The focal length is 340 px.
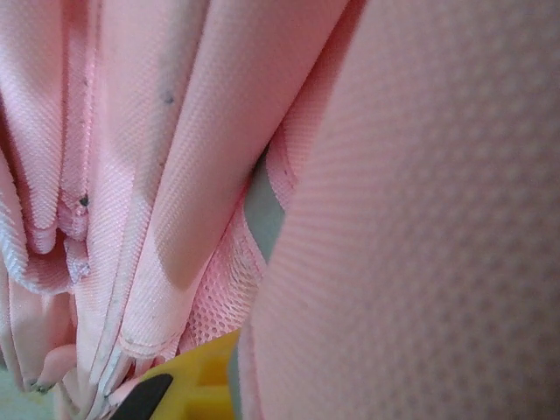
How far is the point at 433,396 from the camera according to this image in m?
0.04

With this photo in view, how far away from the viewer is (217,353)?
7.1 cm

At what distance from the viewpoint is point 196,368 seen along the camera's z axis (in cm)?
6.6

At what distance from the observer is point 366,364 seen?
0.163ft

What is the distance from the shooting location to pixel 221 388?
2.37 inches

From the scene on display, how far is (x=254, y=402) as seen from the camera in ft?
0.18
